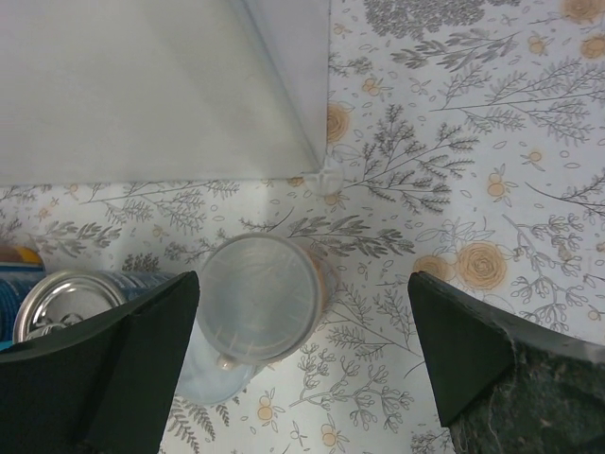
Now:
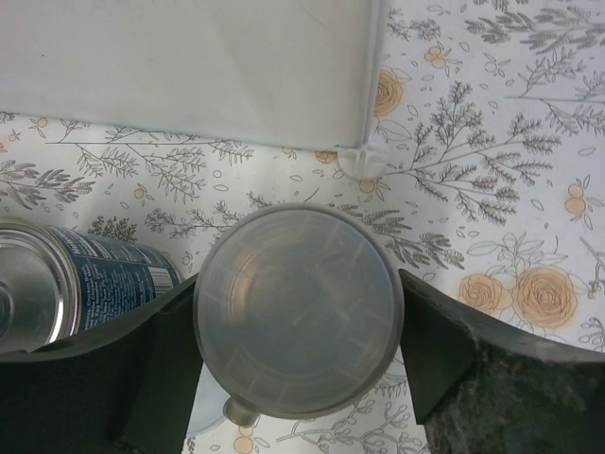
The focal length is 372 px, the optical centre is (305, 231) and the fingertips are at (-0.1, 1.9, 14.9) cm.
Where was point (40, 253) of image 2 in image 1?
[98, 291]
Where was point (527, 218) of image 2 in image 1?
[460, 205]
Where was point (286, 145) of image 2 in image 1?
[263, 177]
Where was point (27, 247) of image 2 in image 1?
[89, 288]
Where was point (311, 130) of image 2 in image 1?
[277, 163]
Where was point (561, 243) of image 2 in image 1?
[488, 221]
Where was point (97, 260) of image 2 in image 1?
[137, 290]
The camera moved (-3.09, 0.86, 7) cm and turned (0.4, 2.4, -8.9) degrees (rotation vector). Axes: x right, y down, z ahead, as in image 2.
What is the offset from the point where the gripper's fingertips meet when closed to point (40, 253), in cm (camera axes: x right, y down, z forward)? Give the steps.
Same point in image 1: (98, 291)
Lens distortion: small
With the camera's turn undone = (98, 291) rotated by (-0.4, -2.4, 8.9) degrees = (70, 260)
Disparity in x = 70 - 40 = 30 px
Pixels from centre = 70 - 305 = -235 px
Depth = (focal length * move right - pixels from centre * move ahead) / disparity = (372 * (-3.09) - (-235) * 7) / 30 = (-1149.48 - (-1645)) / 30 = 495.52 / 30 = 16.5 cm
Right of the camera: about -11.9 cm
Down from the camera: about 1.0 cm
Offset = (right, down, depth) - fingertips = (-11.9, 1.0, 16.5) - (-0.1, 1.9, 14.9) = (-11.8, -0.9, 1.6) cm
Would the fingertips close on that exact spot? no
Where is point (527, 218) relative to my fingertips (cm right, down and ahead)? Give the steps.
Same point in image 1: (460, 205)
Lens distortion: small
With the camera's turn undone = (460, 205) rotated by (-0.4, -2.4, 8.9) degrees = (444, 231)
Disparity in x = 444 - 527 = -83 px
Pixels from centre = 444 - 305 = 139 px
Depth = (focal length * move right - pixels from centre * move ahead) / disparity = (372 * (-3.09) - 139 * 7) / (-83) = (-1149.48 - 973) / (-83) = -2122.48 / (-83) = 25.6 cm
Right of the camera: about 15.5 cm
Down from the camera: about -0.9 cm
Offset = (right, down, depth) - fingertips = (15.5, -0.9, 25.6) - (-0.1, 1.9, 14.9) = (15.6, -2.8, 10.7) cm
Would the fingertips close on that exact spot? no
